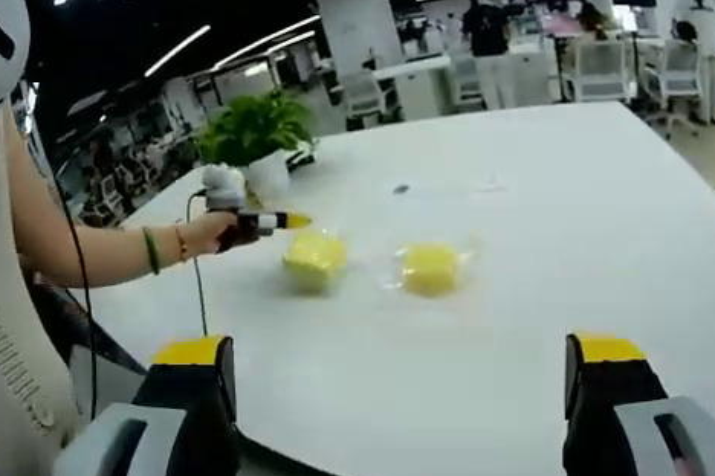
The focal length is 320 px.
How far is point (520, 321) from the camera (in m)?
0.357
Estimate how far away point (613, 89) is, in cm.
211.8
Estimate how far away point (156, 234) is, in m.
0.388
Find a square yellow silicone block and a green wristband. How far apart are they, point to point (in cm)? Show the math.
Square yellow silicone block: pixel (431, 264), depth ≈ 44.3 cm
Green wristband: pixel (148, 241), depth ≈ 37.3 cm
Difference across the image ≈ 41.7 cm
Depth difference = 44.3 − 37.3 = 7.0 cm
Distance = √(difference across the image² + depth difference²) = √(41.7² + 7.0²) = 42.3 cm
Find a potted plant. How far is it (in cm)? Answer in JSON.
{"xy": [262, 127], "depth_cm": 85.8}
